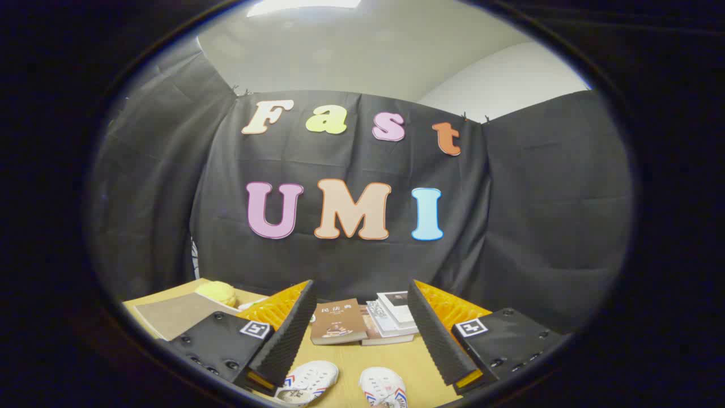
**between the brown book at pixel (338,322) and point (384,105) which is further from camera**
point (384,105)

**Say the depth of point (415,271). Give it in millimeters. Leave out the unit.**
913

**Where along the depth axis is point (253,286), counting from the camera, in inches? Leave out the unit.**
31.4

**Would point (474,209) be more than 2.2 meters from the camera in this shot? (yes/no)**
No

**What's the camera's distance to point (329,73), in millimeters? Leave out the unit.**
1563

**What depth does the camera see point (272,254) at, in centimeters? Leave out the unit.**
85.6

